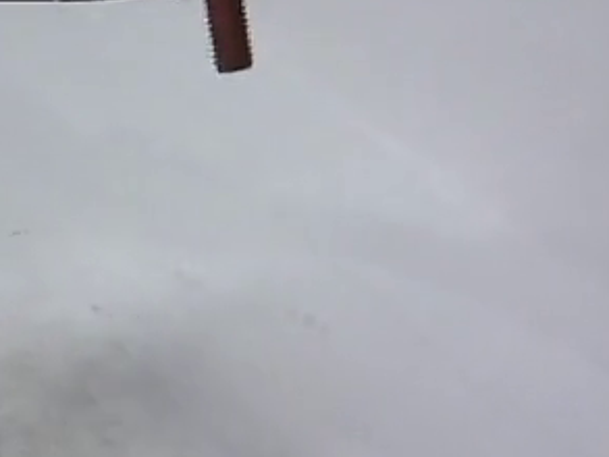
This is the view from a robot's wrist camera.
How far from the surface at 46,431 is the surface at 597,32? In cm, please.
50 cm

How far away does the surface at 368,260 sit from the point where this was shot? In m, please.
0.65 m

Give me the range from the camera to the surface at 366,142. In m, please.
0.83 m

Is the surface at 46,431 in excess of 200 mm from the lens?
yes

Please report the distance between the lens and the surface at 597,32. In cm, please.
73 cm

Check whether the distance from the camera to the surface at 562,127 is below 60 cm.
no

